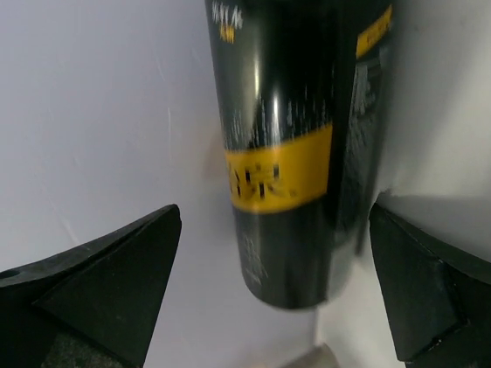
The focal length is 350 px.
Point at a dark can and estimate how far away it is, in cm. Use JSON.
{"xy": [300, 32], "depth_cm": 8.1}
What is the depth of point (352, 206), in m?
0.124
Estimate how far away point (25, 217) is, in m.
0.138
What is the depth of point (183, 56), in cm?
12.5
